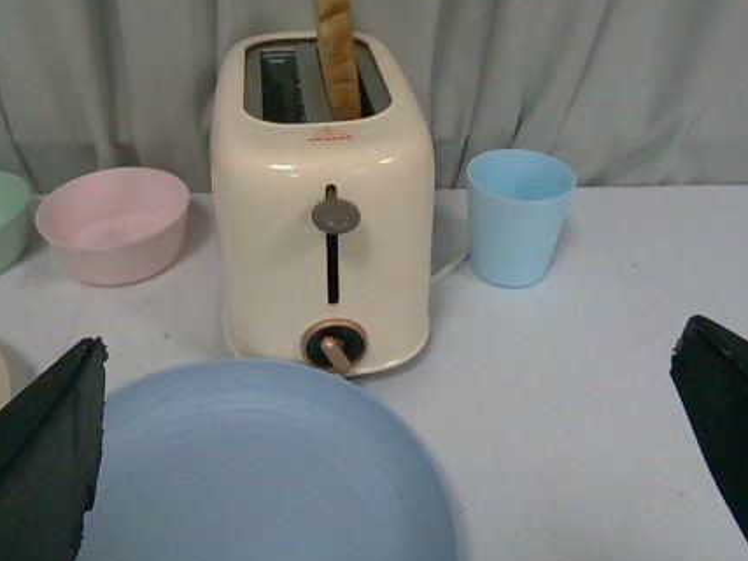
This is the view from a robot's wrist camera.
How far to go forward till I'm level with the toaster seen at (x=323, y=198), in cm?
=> 23.4 centimetres forward.
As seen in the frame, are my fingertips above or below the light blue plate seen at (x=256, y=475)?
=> In the frame, the fingertips are above the light blue plate seen at (x=256, y=475).
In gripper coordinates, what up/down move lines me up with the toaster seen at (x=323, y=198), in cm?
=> Move the gripper 11.7 centimetres down.
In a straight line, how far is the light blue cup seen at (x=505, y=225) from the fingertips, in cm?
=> 40.7 centimetres in a straight line.
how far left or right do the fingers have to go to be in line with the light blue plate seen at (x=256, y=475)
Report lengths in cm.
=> Estimate: 3.5 centimetres left.
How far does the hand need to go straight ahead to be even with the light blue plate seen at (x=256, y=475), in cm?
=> 16.9 centimetres or so.
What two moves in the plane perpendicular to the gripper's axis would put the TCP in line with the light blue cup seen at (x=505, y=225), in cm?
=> Move 13.0 centimetres right and 19.7 centimetres down.
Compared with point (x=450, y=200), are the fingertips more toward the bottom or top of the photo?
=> The fingertips are nearer the bottom of the photo than point (x=450, y=200).
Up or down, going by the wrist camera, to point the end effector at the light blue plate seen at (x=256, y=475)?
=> I'd say down.
